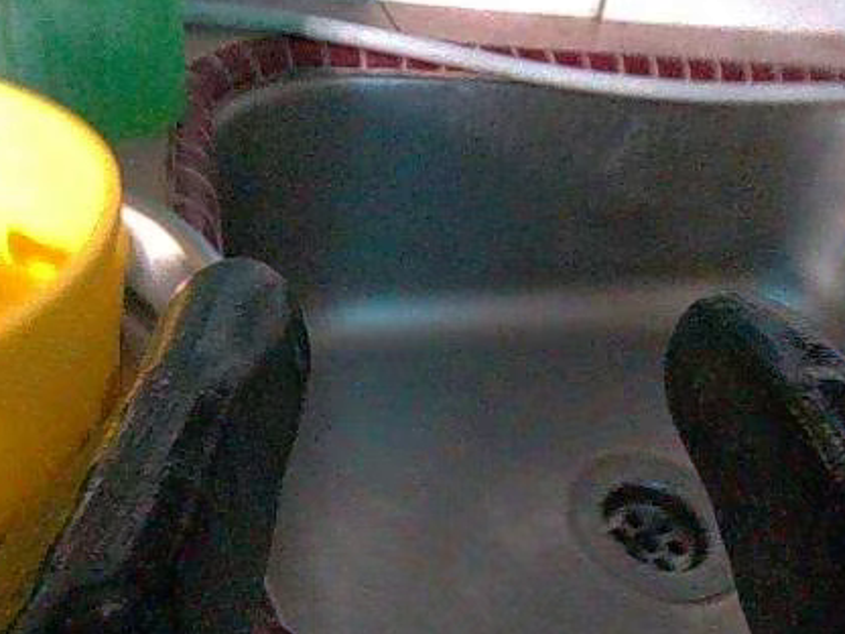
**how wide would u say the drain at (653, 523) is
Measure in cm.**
About 5 cm across.

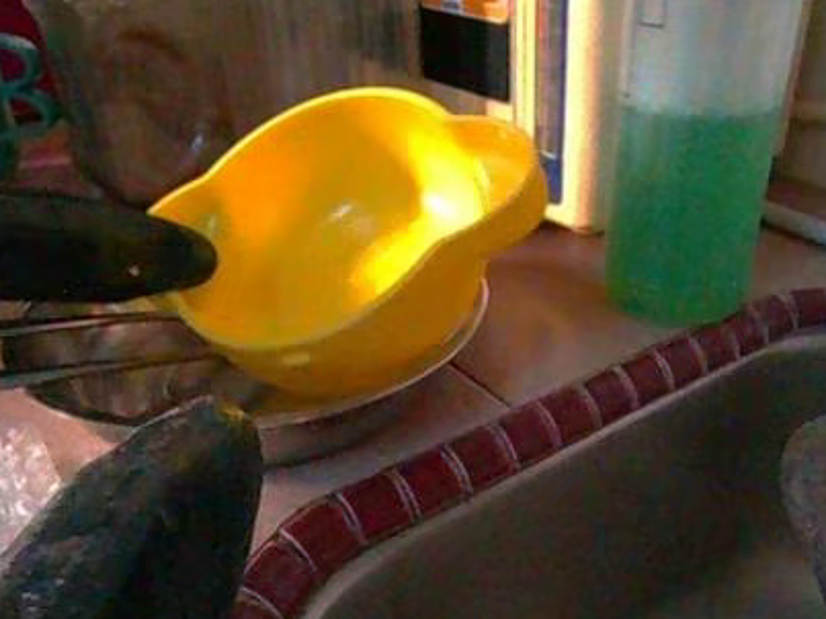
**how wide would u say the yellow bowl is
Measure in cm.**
About 11 cm across.

